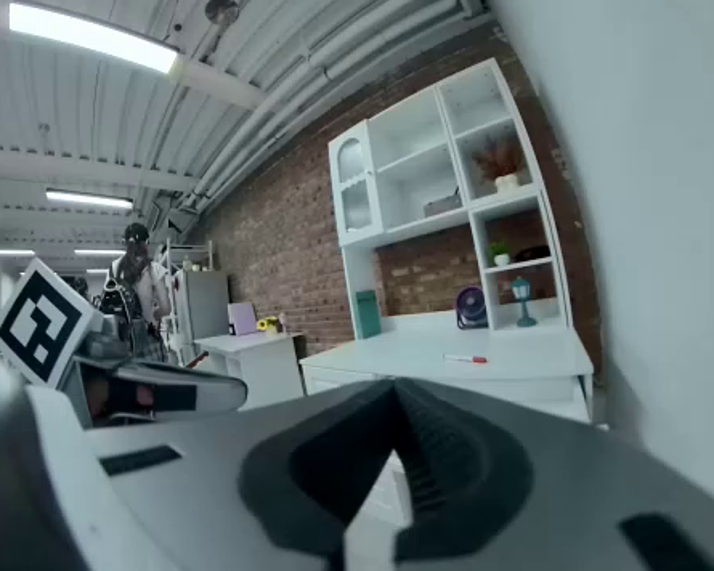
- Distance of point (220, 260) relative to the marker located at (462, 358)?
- about 3.32 meters
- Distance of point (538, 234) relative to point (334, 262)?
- about 1.33 meters
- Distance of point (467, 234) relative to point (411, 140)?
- about 0.65 meters
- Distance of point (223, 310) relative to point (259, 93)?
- about 2.32 meters
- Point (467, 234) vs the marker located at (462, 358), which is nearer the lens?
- the marker located at (462, 358)
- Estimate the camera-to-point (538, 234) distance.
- about 0.89 meters
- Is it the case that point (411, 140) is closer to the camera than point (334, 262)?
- yep
